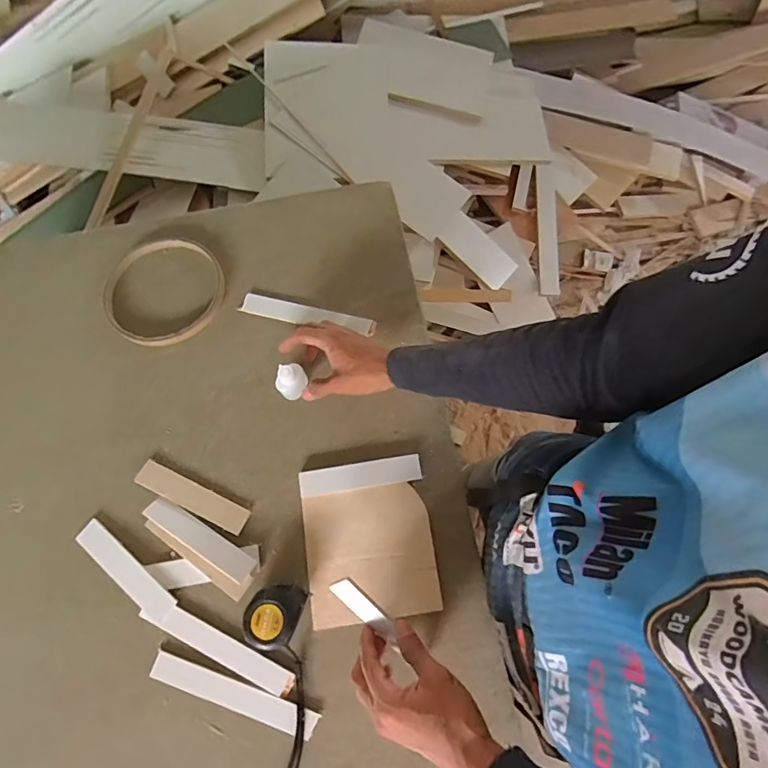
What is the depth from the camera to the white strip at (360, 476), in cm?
58.9
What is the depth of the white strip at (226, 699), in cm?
52.3
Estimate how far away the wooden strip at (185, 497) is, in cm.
58.6
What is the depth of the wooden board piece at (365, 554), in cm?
56.1
